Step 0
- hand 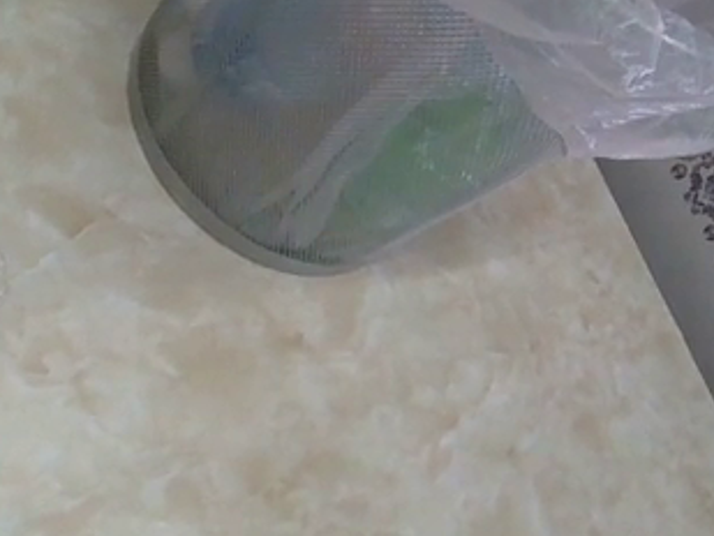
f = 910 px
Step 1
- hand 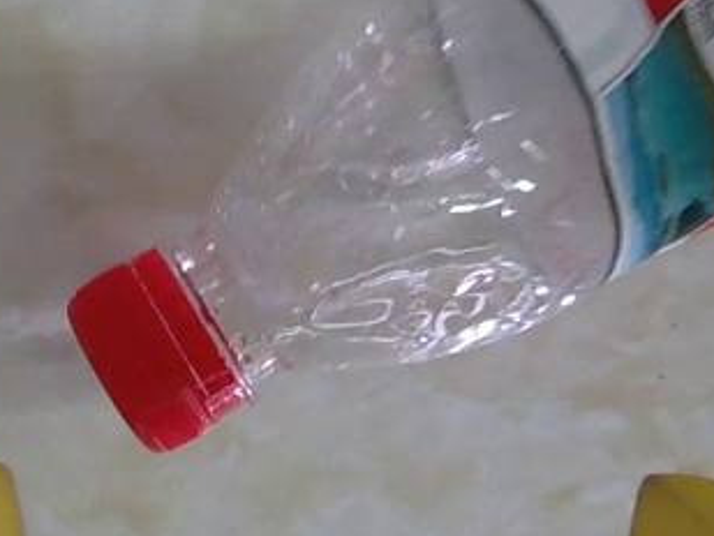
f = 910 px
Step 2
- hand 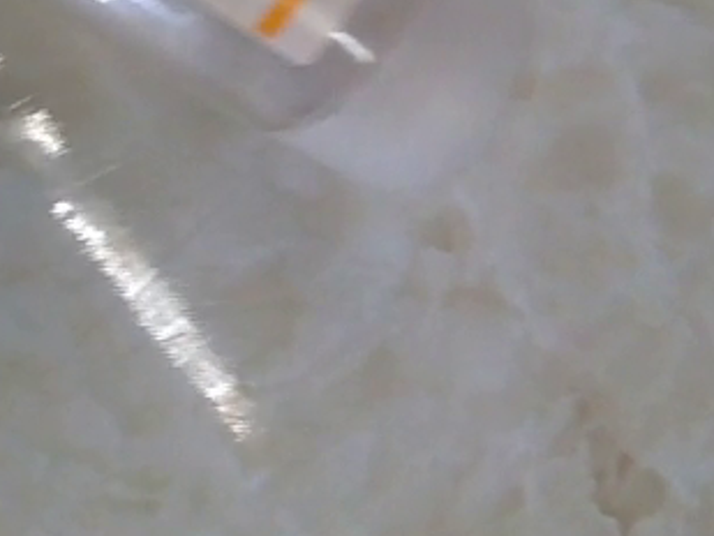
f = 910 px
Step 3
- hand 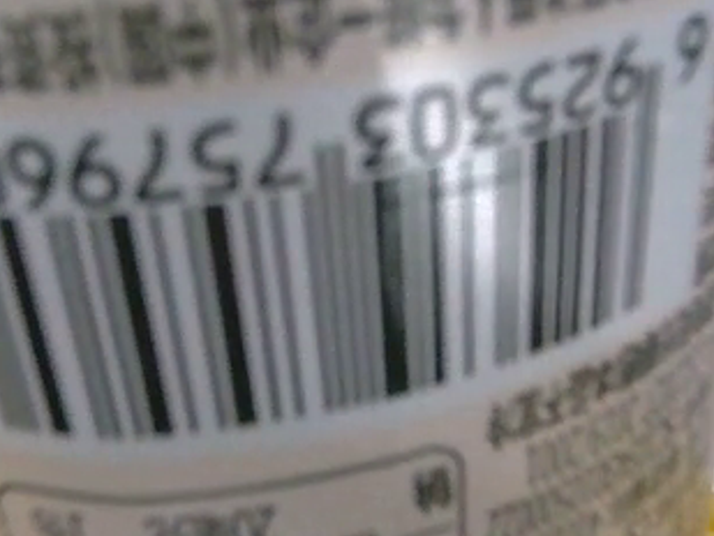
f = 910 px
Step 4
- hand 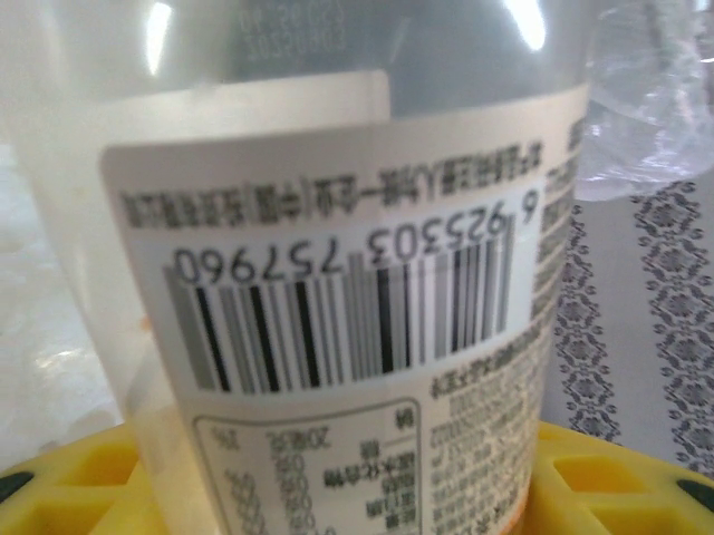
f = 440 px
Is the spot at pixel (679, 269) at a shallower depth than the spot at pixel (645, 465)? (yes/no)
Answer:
no
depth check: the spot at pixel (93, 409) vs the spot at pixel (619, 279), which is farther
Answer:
spot at pixel (619, 279)
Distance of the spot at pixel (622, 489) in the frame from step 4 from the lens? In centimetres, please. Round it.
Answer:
7
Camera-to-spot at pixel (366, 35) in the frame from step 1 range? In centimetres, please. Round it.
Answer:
17
